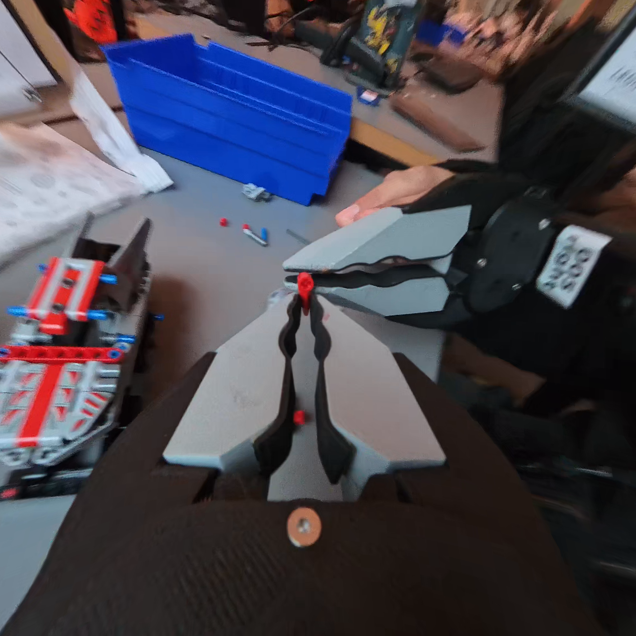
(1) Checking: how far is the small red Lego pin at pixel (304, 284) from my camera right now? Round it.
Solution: Around 0.14 m.
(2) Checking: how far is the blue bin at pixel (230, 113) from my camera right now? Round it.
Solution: Around 0.35 m.
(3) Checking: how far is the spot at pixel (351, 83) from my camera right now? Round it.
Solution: Around 0.68 m.
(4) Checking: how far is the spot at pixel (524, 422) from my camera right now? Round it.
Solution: Around 0.30 m.
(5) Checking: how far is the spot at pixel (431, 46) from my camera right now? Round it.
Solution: Around 2.15 m.
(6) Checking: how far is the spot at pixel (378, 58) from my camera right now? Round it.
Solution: Around 0.68 m.
